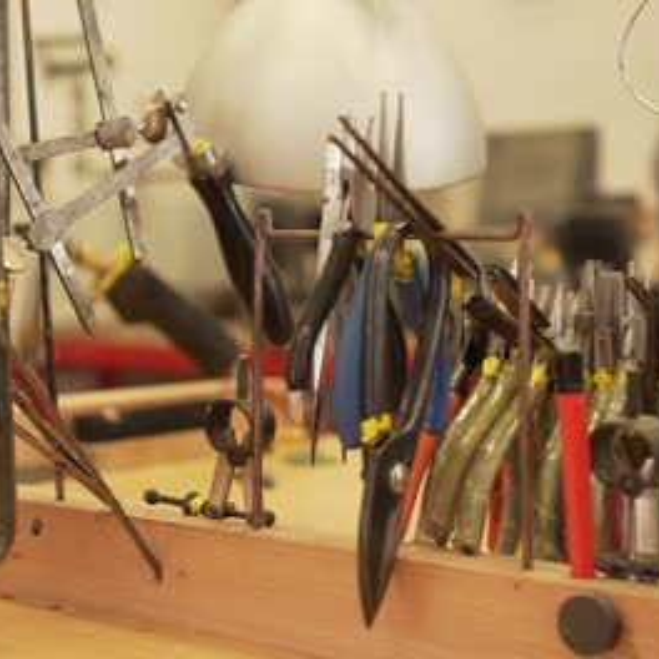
[request] Ignore everything else; how wide is the metal rod at (525, 385)?
[reply] 0.6 cm
[request] How far away from the viewer does the metal rod at (525, 385) sit?
A) 110.8 cm B) 58.3 cm
[reply] A
[request] Counting whichever dimension is longest, which is bigger, the metal rod at (525, 385) or the red-handled plier at (575, 448)?
A) the red-handled plier B) the metal rod
[reply] B
